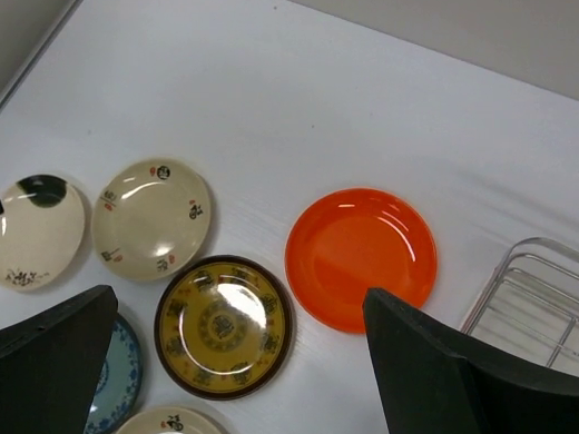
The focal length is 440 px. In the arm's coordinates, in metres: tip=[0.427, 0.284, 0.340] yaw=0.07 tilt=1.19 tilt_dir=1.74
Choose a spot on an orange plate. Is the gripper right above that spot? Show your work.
Orange plate: pixel (360, 238)
Spot straight below the gripper: (321, 353)
Error right in the picture ≈ 0.046 m
Error up in the picture ≈ 0.118 m
Picture right, in the arm's axes = (cos(yaw), sin(yaw)) = (cos(0.07), sin(0.07)) = (0.998, 0.070)
Picture up, in the arm's axes = (-sin(yaw), cos(yaw)) = (-0.070, 0.998)
Move = error right × picture right + error up × picture up = 0.046 × (0.998, 0.070) + 0.118 × (-0.070, 0.998) = (0.038, 0.121) m
Target = tip + move = (0.427, 0.284) + (0.038, 0.121) = (0.465, 0.405) m
Distance to move = √(0.038² + 0.121²) = 0.127 m
Lined up (within 0.02 m)? 0.127 ≥ 0.02, so no
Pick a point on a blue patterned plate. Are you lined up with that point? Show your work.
Blue patterned plate: pixel (123, 371)
Spot straight below the gripper: (321, 353)
Error right in the picture ≈ -0.217 m
Error up in the picture ≈ -0.018 m
Picture right, in the arm's axes = (cos(yaw), sin(yaw)) = (cos(0.07), sin(0.07)) = (0.998, 0.070)
Picture up, in the arm's axes = (-sin(yaw), cos(yaw)) = (-0.070, 0.998)
Move = error right × picture right + error up × picture up = -0.217 × (0.998, 0.070) + (-0.018) × (-0.070, 0.998) = (-0.215, -0.033) m
Target = tip + move = (0.427, 0.284) + (-0.215, -0.033) = (0.212, 0.251) m
Distance to move = √((-0.215)² + (-0.033)²) = 0.218 m
Lined up (within 0.02 m)? 0.218 ≥ 0.02, so no
